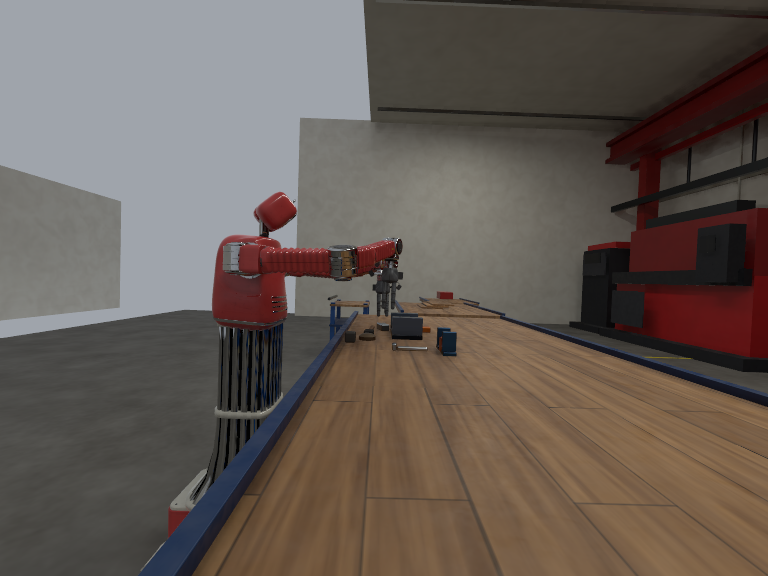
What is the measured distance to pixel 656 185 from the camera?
354.27 inches

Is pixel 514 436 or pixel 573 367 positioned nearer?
pixel 514 436

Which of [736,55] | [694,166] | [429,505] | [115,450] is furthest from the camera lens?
[694,166]

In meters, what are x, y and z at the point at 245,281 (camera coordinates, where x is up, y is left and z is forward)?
(0.024, 0.506, 1.260)

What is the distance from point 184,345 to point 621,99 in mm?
10574

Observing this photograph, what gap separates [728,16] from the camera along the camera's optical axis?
548.5cm

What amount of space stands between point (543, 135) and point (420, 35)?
17.309ft

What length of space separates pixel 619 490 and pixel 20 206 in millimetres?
11005

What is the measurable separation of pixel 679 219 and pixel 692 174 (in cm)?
366.7

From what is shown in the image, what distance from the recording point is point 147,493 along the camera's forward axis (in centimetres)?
174.4

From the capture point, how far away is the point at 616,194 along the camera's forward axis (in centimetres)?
987.4

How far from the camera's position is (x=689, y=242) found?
20.167ft

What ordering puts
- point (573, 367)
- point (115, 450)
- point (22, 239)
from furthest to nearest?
point (22, 239) → point (115, 450) → point (573, 367)

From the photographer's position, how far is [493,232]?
9866 millimetres

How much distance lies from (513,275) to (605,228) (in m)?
2.96

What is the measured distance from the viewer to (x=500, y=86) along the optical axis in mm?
7771

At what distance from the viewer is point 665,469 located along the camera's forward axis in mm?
518

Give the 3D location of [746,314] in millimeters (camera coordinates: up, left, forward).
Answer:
(-385, -5266, 5012)

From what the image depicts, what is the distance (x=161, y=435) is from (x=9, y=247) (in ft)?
27.21

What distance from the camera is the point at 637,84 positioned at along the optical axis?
752.0 cm

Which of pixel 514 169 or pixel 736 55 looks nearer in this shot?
pixel 736 55

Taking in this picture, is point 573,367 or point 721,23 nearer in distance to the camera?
point 573,367

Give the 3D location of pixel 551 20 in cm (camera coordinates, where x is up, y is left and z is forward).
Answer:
(448.3, -280.7, 578.2)
